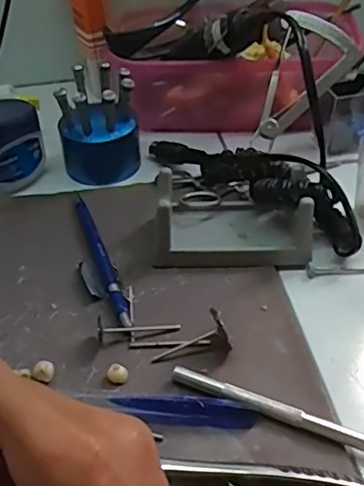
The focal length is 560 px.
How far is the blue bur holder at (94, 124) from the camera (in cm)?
41.7
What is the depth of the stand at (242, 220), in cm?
35.0
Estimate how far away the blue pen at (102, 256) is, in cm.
35.5
